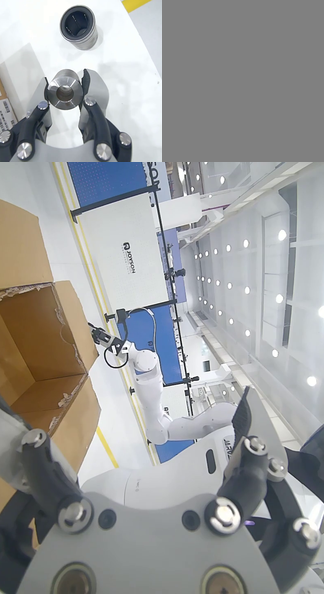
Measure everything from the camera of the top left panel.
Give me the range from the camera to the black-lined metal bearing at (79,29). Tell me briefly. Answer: Somewhere near 0.203 m.
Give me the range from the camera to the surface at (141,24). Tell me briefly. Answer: Somewhere near 0.724 m.
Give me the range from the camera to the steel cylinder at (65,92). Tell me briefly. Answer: Somewhere near 0.102 m.
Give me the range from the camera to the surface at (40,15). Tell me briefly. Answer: Somewhere near 0.224 m.
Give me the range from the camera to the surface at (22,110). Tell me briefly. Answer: Somewhere near 0.265 m.
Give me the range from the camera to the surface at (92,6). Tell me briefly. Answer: Somewhere near 0.198 m.
